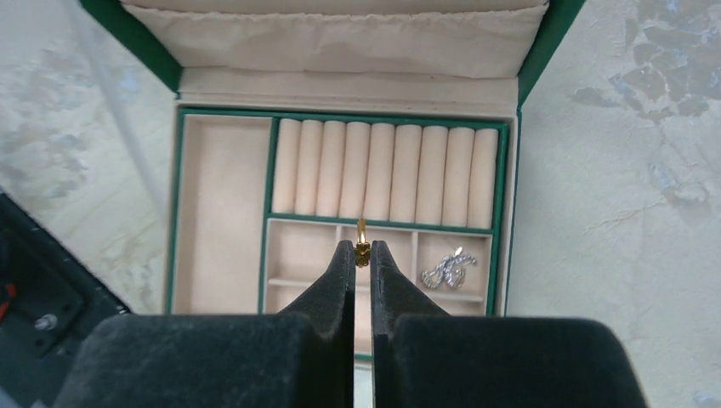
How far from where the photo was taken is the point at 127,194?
12.48 inches

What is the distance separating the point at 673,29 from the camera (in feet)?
0.87

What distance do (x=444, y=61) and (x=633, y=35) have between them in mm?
170

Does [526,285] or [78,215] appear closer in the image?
[526,285]

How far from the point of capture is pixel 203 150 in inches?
10.34

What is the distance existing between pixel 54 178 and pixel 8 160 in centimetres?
5.0

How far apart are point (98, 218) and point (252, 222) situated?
0.17m

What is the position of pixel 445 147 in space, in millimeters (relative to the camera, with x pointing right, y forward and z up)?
(49, 232, 39)

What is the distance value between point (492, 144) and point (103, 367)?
0.742 ft

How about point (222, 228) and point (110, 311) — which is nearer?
point (222, 228)

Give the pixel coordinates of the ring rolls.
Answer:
(383,170)

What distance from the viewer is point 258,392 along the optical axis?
0.03 meters

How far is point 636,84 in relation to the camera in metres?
0.27

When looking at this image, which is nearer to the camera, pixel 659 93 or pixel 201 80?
pixel 201 80

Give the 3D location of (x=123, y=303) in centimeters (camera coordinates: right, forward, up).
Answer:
(-21.3, 32.0, -8.2)

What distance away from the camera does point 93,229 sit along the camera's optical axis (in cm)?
32.1

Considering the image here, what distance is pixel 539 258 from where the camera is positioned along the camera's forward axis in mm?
278

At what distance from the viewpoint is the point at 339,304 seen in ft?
0.27
